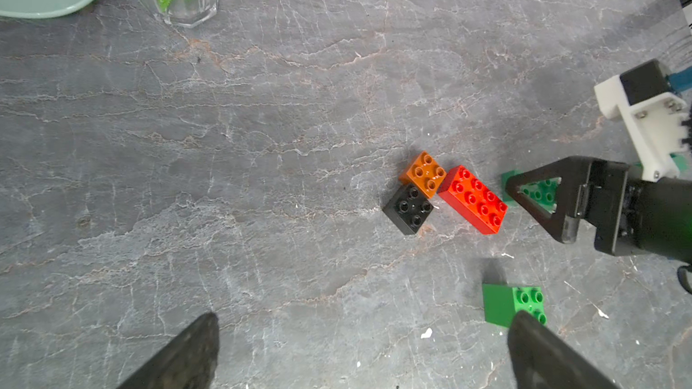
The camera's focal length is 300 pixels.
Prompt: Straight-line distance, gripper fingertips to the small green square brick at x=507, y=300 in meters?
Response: About 0.222 m.

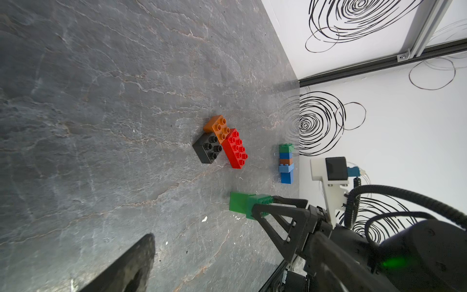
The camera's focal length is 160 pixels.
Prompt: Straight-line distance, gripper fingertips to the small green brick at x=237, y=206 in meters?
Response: About 0.201 m.

